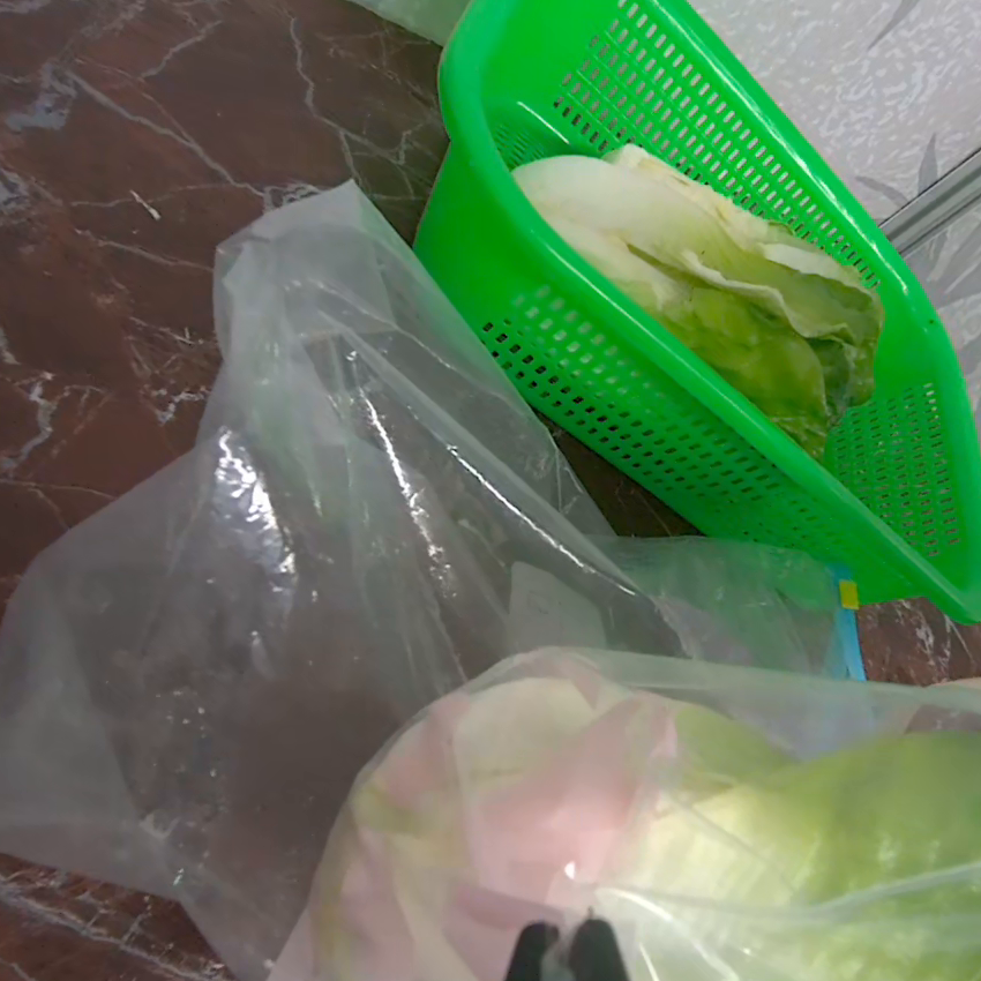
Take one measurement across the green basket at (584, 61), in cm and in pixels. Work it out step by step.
Real size: about 33.4 cm
Edges: (458, 27), (969, 621)
Size in the image = sqrt((969 - 458)^2 + (621 - 27)^2) = 784 px
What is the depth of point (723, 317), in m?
0.311
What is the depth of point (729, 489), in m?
0.371
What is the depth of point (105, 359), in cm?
25.0
